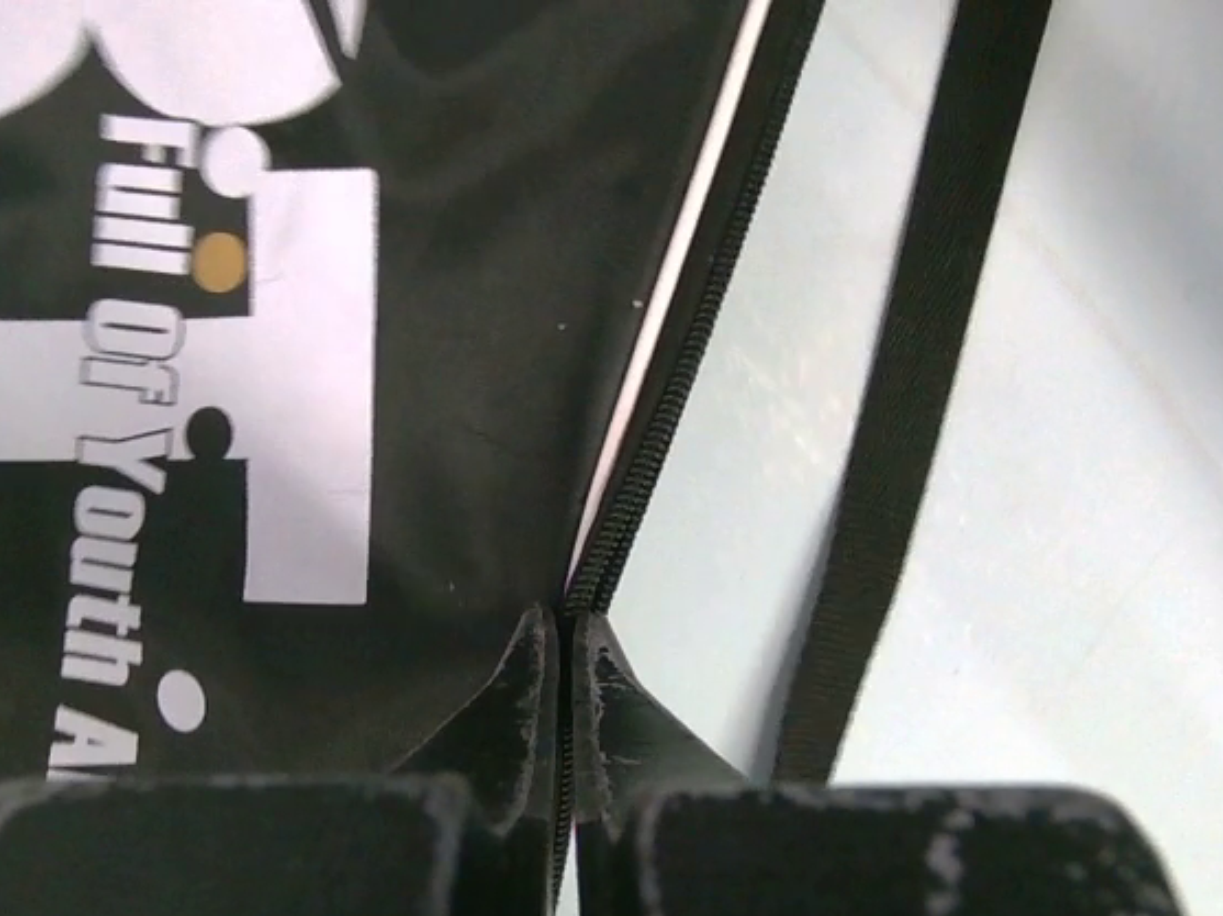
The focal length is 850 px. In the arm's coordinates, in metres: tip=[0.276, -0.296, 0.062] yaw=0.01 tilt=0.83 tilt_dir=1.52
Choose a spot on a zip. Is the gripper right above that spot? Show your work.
Zip: pixel (776, 66)
Spot straight below the gripper: (560, 602)
Error right in the picture: about 0.046 m
Error up in the picture: about 0.112 m
Picture right, in the arm's axes = (cos(yaw), sin(yaw)) = (cos(0.01), sin(0.01)) = (1.000, 0.010)
Picture up, in the arm's axes = (-sin(yaw), cos(yaw)) = (-0.010, 1.000)
Move = error right * picture right + error up * picture up = 0.046 * (1.000, 0.010) + 0.112 * (-0.010, 1.000) = (0.045, 0.112) m
New position = tip + move = (0.276, -0.296) + (0.045, 0.112) = (0.321, -0.184) m
Distance to move = sqrt(0.045^2 + 0.112^2) = 0.121 m
Lined up (within 0.02 m)? 0.121 >= 0.02, so no
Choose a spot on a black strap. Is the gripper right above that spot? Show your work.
Black strap: pixel (995, 42)
Spot straight below the gripper: (560, 602)
Error right in the picture: about 0.098 m
Error up in the picture: about 0.121 m
Picture right, in the arm's axes = (cos(yaw), sin(yaw)) = (cos(0.01), sin(0.01)) = (1.000, 0.010)
Picture up, in the arm's axes = (-sin(yaw), cos(yaw)) = (-0.010, 1.000)
Move = error right * picture right + error up * picture up = 0.098 * (1.000, 0.010) + 0.121 * (-0.010, 1.000) = (0.097, 0.122) m
New position = tip + move = (0.276, -0.296) + (0.097, 0.122) = (0.373, -0.174) m
Distance to move = sqrt(0.097^2 + 0.122^2) = 0.156 m
Lined up (within 0.02 m)? 0.156 >= 0.02, so no
